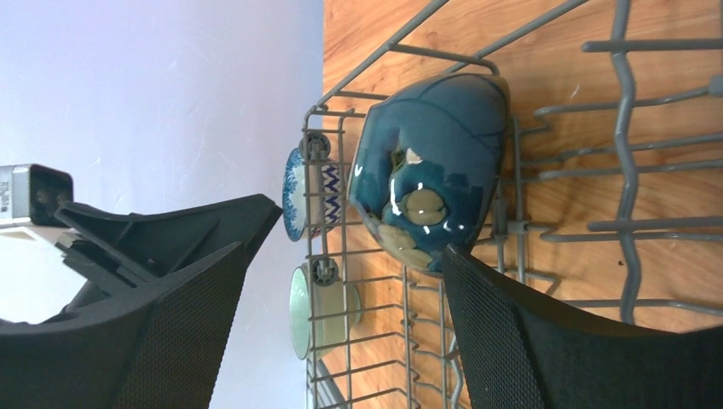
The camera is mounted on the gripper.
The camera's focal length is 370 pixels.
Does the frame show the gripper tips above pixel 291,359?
Yes.
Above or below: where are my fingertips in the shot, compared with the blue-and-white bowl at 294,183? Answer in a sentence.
The fingertips appear below the blue-and-white bowl at 294,183 in the shot.
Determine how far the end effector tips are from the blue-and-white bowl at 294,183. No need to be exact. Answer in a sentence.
The Euclidean distance from the gripper fingertips to the blue-and-white bowl at 294,183 is 381 millimeters.
